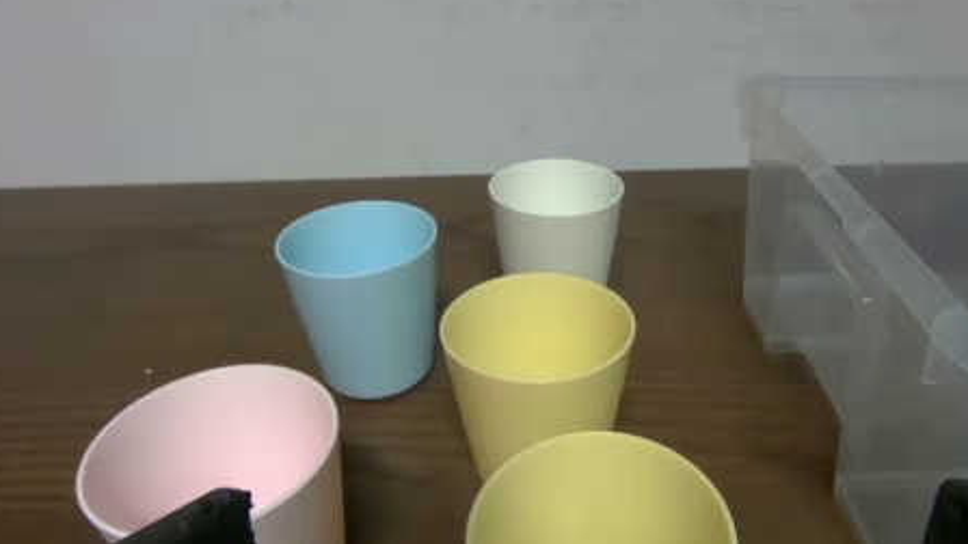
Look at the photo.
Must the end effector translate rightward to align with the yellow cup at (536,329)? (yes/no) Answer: no
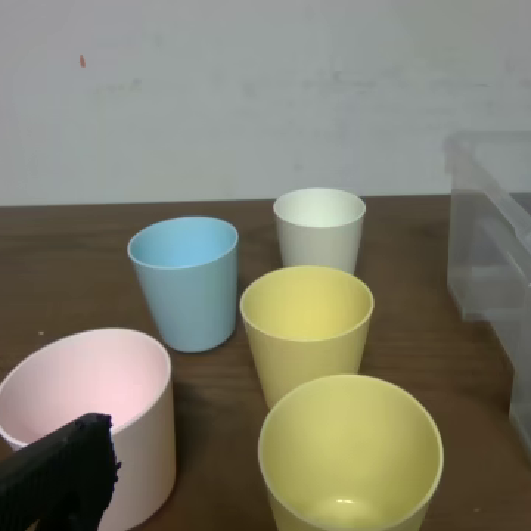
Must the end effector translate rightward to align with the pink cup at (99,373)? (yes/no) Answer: no
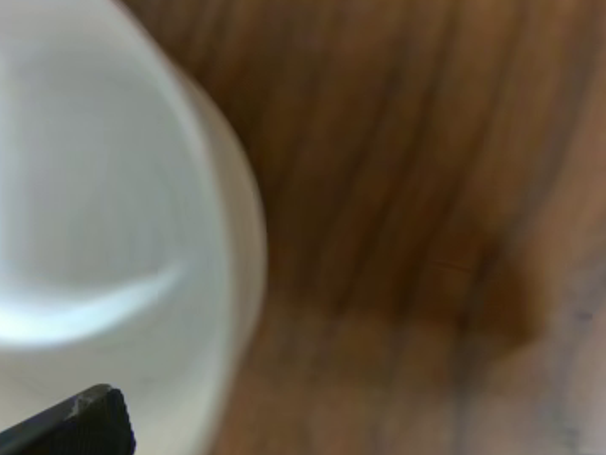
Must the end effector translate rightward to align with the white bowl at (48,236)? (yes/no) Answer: no
